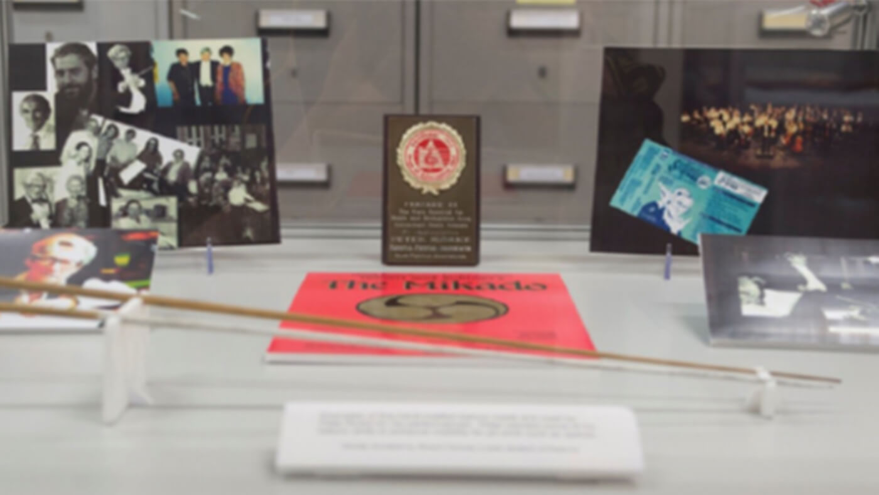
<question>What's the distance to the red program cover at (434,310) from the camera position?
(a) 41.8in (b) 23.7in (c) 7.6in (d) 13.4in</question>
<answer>(a) 41.8in</answer>
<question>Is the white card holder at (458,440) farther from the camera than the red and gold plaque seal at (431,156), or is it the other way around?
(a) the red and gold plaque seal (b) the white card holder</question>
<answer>(a) the red and gold plaque seal</answer>
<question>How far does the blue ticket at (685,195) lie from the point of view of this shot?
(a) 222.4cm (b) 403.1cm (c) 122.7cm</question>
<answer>(c) 122.7cm</answer>
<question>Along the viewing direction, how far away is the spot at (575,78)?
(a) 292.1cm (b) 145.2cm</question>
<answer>(b) 145.2cm</answer>
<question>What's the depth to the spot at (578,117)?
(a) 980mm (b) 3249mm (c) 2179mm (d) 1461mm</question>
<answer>(d) 1461mm</answer>
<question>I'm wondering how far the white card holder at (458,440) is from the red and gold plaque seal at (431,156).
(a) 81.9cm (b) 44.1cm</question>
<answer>(b) 44.1cm</answer>
